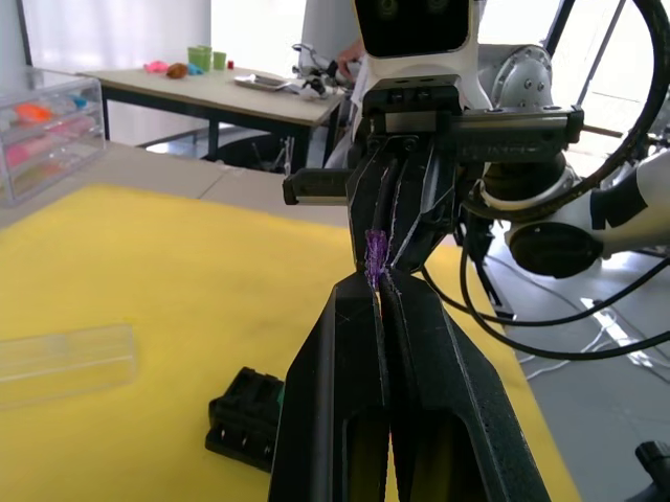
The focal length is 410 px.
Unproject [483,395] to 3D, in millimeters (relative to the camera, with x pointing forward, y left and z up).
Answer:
(61, -22, -22)

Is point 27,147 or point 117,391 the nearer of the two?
point 117,391

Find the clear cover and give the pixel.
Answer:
(62,361)

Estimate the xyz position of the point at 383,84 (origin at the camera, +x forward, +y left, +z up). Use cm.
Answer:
(16.4, -2.0, 6.5)

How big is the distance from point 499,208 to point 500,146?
15.7cm

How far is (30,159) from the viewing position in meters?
0.51

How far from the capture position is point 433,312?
0.239 ft

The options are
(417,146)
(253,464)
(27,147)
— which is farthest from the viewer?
(27,147)

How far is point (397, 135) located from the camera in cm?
15.8

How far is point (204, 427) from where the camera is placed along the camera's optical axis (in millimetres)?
259

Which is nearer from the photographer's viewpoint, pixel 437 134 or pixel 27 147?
pixel 437 134

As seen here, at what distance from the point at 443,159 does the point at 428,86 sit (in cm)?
2.9

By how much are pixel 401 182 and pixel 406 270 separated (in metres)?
0.03

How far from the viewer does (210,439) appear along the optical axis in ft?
0.80

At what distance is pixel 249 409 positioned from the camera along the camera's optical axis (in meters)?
0.25

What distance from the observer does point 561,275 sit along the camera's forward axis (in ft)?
1.09

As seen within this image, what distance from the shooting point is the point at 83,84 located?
2.028 ft

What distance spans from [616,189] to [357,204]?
263 millimetres
